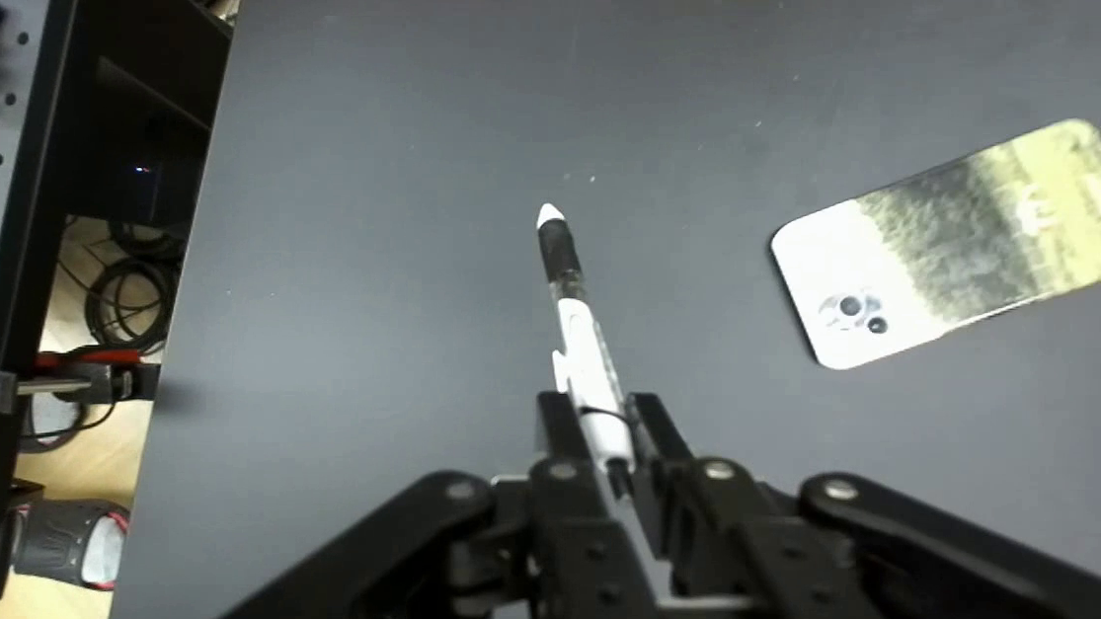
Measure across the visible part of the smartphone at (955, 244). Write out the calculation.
Actual span ≈ 7.4 cm
Opposite edges: (928, 170), (982, 318)
Span in pixels = √((982 - 928)² + (318 - 170)²) = 158 px
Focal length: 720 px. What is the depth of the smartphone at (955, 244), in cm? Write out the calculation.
Distance = focal length × actual span / span in pixels = 720 × 7.4 / 158 = 33.7 cm
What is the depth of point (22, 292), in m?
0.361
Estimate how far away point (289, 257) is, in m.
0.395
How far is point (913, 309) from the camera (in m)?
0.340
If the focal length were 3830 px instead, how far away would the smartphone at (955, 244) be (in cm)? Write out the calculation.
Distance = focal length × actual span / span in pixels = 3830 × 7.4 / 158 = 179.4 cm
